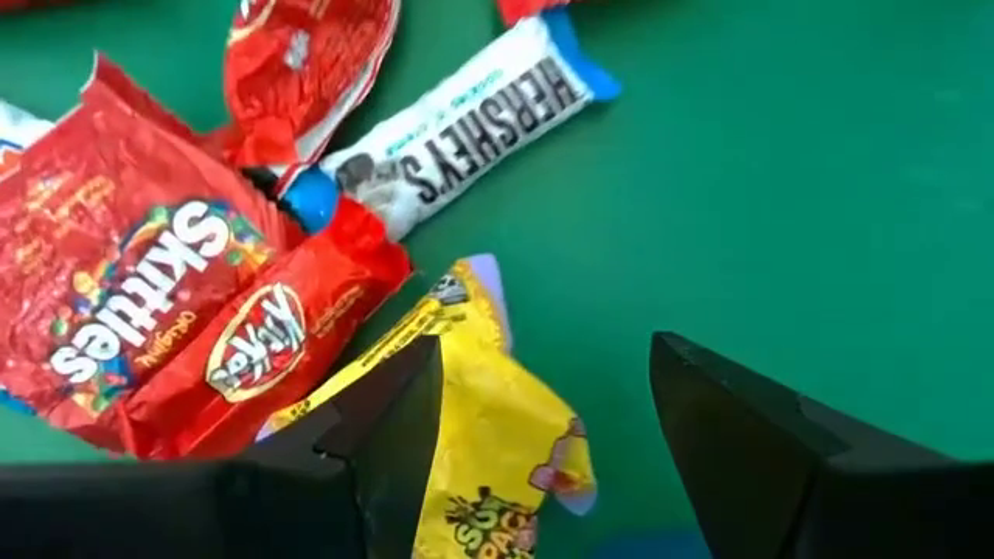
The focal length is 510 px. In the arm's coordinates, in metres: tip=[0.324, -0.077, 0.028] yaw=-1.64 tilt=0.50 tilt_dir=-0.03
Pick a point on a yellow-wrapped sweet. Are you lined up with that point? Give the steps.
Yellow-wrapped sweet: at (482, 443)
Spot straight below the gripper: (535, 360)
Gap right in the image ≈ -0.013 m
Gap up in the image ≈ -0.017 m
Image right, in the arm's axes = (cos(yaw), sin(yaw)) = (cos(-1.64), sin(-1.64)) = (-0.069, -0.998)
Image up, in the arm's axes = (-sin(yaw), cos(yaw)) = (0.998, -0.069)
Move = gap right · image right + gap up · image up = -0.013 · (-0.069, -0.998) + (-0.017) · (0.998, -0.069) = (-0.016, 0.014) m
Target = tip + move = (0.324, -0.077) + (-0.016, 0.014) = (0.308, -0.063) m
Distance to move = √((-0.016)² + 0.014²) = 0.021 m
Lined up (within 0.02 m)? 0.021 ≥ 0.02, so no
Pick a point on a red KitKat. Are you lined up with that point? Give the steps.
Red KitKat: at (257, 350)
Spot straight below the gripper: (535, 360)
Gap right in the image ≈ -0.069 m
Gap up in the image ≈ 0.002 m
Image right, in the arm's axes = (cos(yaw), sin(yaw)) = (cos(-1.64), sin(-1.64)) = (-0.069, -0.998)
Image up, in the arm's axes = (-sin(yaw), cos(yaw)) = (0.998, -0.069)
Move = gap right · image right + gap up · image up = -0.069 · (-0.069, -0.998) + 0.002 · (0.998, -0.069) = (0.007, 0.069) m
Target = tip + move = (0.324, -0.077) + (0.007, 0.069) = (0.331, -0.008) m
Distance to move = √(0.007² + 0.069²) = 0.069 m
Lined up (within 0.02 m)? 0.069 ≥ 0.02, so no
